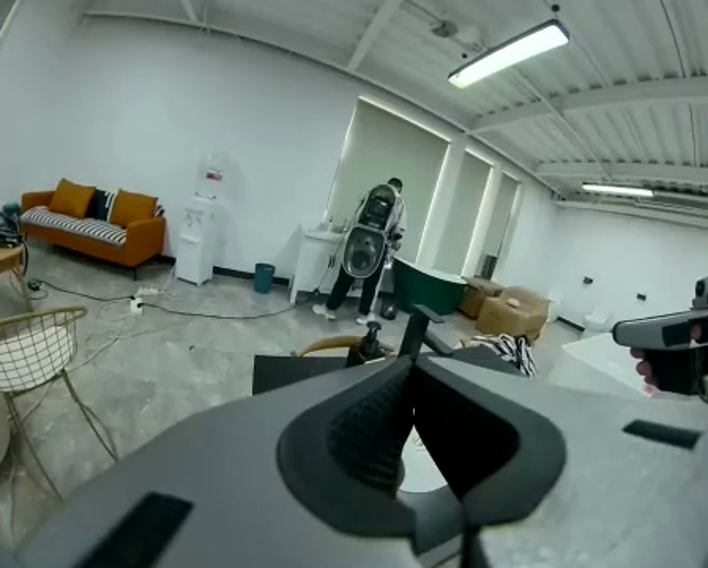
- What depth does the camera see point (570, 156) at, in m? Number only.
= 2.27
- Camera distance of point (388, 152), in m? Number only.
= 2.75
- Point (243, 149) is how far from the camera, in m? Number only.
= 2.27
